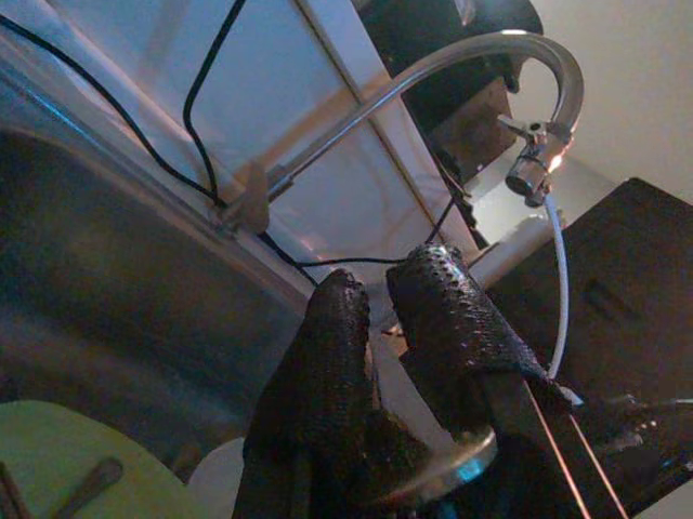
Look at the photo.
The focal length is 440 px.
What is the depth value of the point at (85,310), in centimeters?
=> 39.3
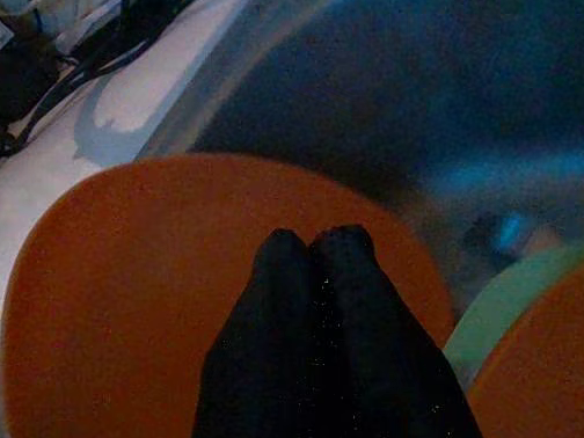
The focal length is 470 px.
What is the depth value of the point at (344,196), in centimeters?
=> 27.9
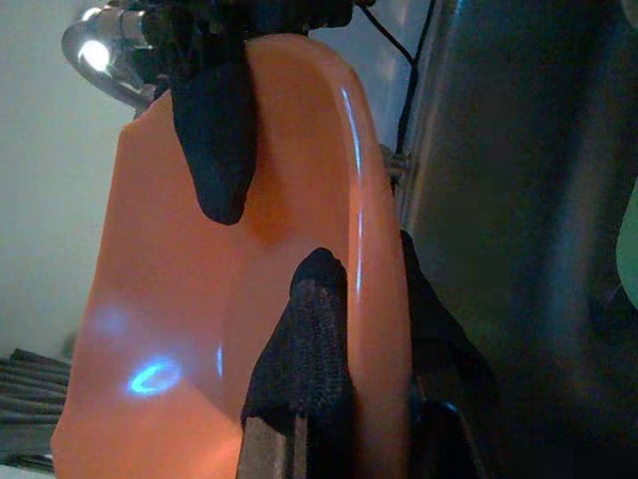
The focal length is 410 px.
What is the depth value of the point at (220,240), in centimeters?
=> 19.9
